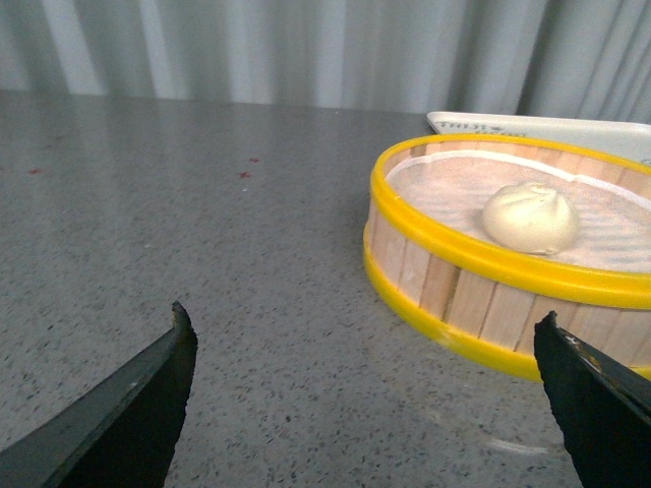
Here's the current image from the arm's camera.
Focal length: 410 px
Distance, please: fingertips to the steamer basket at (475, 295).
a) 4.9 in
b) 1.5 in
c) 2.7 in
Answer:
a) 4.9 in
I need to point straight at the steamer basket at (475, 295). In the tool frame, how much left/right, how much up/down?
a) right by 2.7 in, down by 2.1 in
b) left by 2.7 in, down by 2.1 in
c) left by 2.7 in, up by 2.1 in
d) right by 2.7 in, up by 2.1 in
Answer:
a) right by 2.7 in, down by 2.1 in
